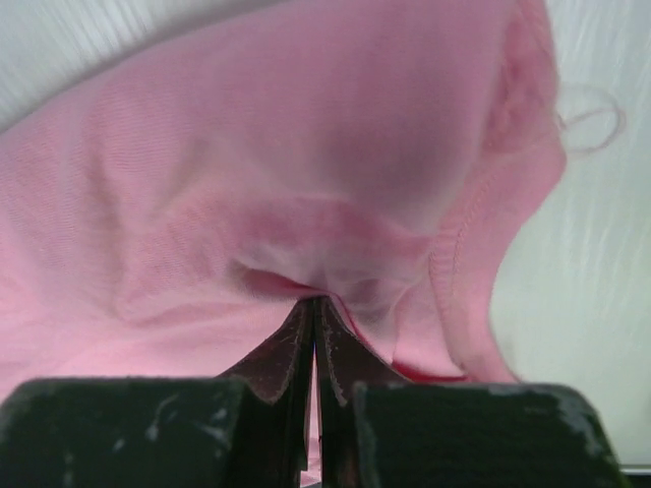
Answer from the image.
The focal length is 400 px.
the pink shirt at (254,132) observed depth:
9.4 cm
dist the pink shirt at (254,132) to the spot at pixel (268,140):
0.4 cm
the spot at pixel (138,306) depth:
13.5 cm
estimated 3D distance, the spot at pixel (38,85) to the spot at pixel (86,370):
13.3 cm
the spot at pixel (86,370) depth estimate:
17.8 cm
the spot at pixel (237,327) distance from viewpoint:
14.8 cm
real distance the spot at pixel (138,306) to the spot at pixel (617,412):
23.3 cm
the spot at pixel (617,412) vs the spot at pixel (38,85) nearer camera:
the spot at pixel (38,85)
